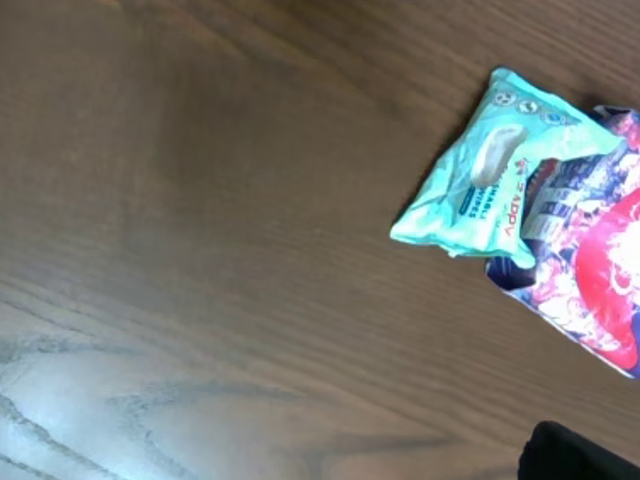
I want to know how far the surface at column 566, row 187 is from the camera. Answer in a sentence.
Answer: Looking through the camera, the surface at column 566, row 187 is about 32.7 cm away.
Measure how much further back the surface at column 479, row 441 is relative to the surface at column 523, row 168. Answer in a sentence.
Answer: In this image, the surface at column 479, row 441 is behind the surface at column 523, row 168 by roughly 5.2 cm.
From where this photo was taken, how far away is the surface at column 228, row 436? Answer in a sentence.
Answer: The distance from the camera to the surface at column 228, row 436 comes out to 32.2 cm.
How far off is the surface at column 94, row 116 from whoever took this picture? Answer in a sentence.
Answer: From the lens, the surface at column 94, row 116 is about 30.1 cm away.
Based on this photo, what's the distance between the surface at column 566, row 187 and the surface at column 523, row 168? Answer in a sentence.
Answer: Measured point to point, the surface at column 566, row 187 and the surface at column 523, row 168 are 2.9 cm apart.
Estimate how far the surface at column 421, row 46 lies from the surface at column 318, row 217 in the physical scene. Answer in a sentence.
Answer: The real-world distance between the surface at column 318, row 217 and the surface at column 421, row 46 is approximately 12.7 cm.
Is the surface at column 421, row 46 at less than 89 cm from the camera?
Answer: yes
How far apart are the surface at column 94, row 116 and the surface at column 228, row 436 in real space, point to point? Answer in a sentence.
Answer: The actual distance between the surface at column 94, row 116 and the surface at column 228, row 436 is close to 20.3 cm.
